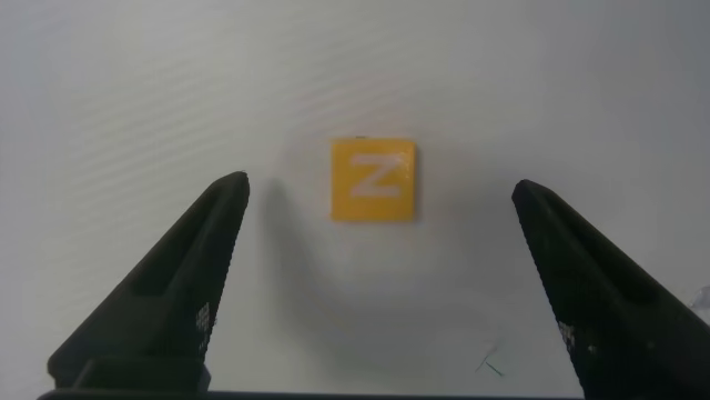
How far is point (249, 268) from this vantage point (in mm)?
148

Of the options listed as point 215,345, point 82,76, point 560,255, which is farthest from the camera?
point 215,345

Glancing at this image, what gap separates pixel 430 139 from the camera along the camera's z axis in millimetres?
141

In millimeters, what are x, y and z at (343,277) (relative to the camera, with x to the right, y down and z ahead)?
(-4, 31, 151)

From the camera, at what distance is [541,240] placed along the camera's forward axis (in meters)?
0.108

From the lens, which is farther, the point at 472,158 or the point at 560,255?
the point at 472,158

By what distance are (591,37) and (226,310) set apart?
181 millimetres

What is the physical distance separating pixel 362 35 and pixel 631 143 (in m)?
0.116

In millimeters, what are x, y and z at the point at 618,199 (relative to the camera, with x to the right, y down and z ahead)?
(111, -2, 148)

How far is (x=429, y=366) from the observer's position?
0.161 metres

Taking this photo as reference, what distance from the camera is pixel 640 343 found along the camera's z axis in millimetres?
69

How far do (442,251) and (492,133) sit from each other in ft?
0.168

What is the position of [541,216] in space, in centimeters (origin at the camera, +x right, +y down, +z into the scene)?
(5.7, 0.4, 10.8)

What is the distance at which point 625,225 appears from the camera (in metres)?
0.151

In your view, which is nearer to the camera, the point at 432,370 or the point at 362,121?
the point at 362,121

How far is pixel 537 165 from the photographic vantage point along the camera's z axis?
144 millimetres

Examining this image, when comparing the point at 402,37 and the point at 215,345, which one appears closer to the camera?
the point at 402,37

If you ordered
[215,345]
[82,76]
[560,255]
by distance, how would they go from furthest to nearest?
[215,345] > [82,76] > [560,255]

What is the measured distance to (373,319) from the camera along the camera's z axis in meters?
0.155

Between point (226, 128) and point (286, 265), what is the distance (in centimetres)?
5.9

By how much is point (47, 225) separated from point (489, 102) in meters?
0.181

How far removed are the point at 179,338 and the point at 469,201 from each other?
11.4 cm

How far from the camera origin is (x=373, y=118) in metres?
0.138
